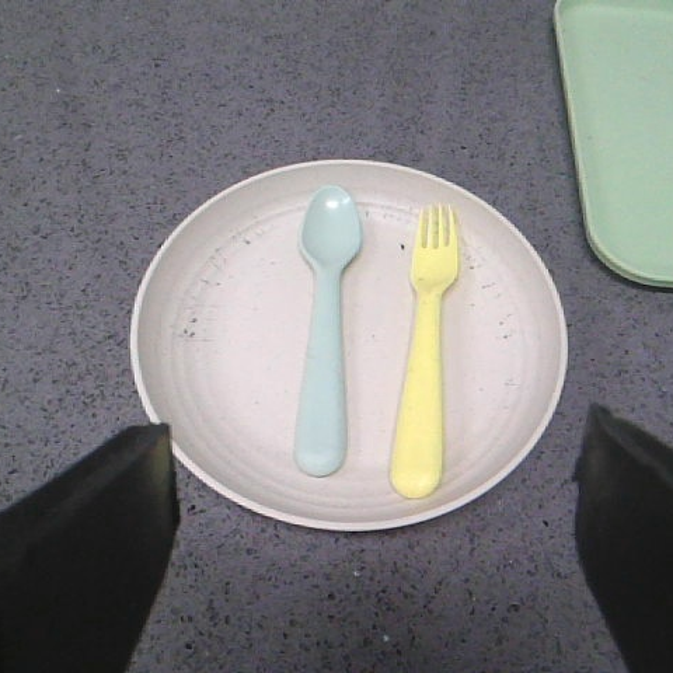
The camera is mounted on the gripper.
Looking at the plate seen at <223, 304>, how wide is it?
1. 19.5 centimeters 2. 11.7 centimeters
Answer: 1
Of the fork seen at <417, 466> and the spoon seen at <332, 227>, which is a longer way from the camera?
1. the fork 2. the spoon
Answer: 2
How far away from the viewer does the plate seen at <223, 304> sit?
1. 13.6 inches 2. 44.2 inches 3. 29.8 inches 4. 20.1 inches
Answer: 1
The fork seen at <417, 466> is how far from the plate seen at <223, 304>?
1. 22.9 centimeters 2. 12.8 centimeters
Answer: 2
